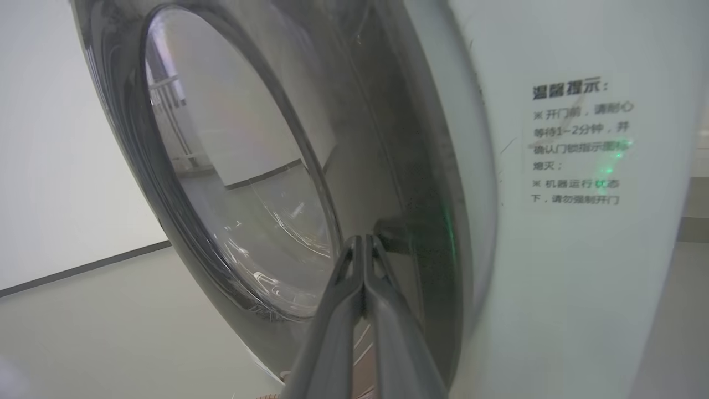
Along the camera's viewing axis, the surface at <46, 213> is 115.9 centimetres out.
